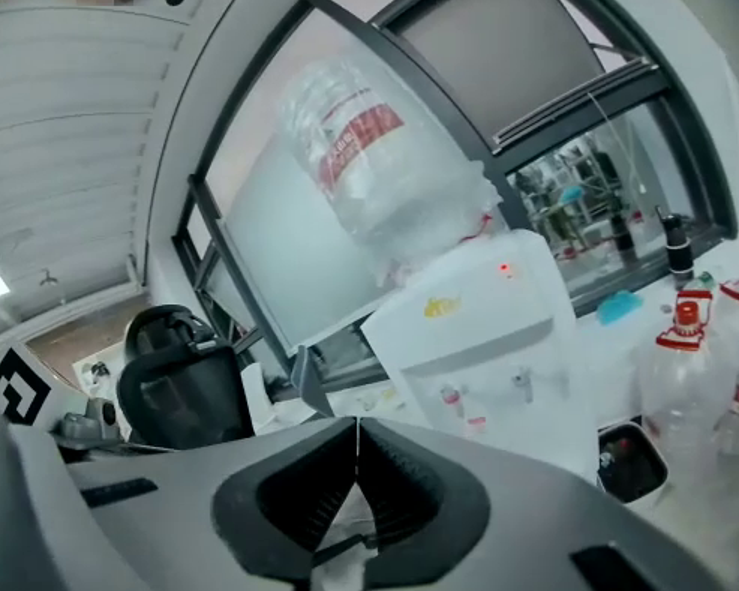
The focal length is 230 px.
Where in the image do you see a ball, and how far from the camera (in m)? No ball in view.
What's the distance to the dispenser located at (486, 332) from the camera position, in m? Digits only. 0.29
